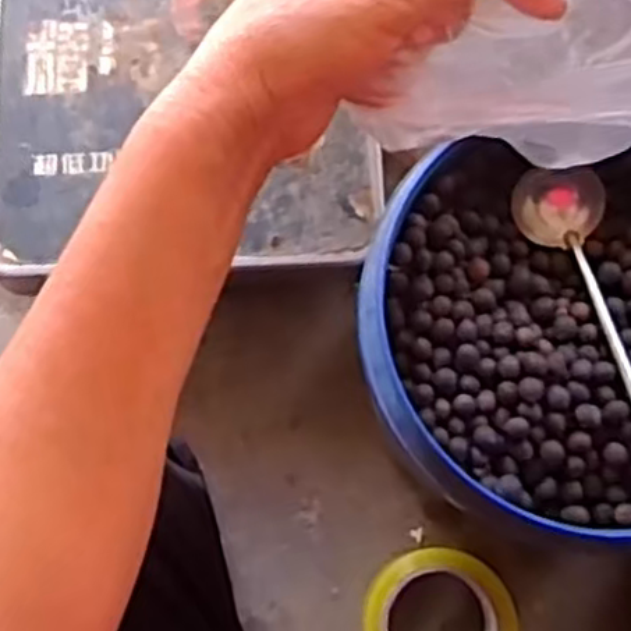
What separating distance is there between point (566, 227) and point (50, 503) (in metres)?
0.41

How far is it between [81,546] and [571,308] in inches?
15.24

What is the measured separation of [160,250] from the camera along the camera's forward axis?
0.937 feet

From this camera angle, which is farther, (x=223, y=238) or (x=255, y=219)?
(x=255, y=219)

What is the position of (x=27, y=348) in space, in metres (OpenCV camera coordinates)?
(-0.087, 0.010, 0.278)

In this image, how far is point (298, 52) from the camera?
0.28 meters

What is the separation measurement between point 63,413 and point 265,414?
0.49 metres

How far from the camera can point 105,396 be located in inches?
10.88

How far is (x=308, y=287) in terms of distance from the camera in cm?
77.5

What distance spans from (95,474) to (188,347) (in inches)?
2.12

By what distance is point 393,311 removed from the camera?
1.824 feet

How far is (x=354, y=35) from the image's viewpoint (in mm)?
284

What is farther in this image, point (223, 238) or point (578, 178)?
point (578, 178)

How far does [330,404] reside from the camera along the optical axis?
30.08 inches

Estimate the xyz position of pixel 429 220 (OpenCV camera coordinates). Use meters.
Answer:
(0.071, -0.059, 0.577)

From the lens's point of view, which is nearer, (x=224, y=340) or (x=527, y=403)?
(x=527, y=403)

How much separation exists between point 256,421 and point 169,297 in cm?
48.0

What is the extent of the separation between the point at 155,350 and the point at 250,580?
19.49 inches

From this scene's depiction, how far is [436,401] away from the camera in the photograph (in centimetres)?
54.4

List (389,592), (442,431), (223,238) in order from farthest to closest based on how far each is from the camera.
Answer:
(389,592) → (442,431) → (223,238)

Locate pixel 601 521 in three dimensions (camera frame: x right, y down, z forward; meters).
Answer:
(0.163, 0.118, 0.540)

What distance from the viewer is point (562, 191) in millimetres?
575

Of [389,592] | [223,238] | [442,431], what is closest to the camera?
[223,238]
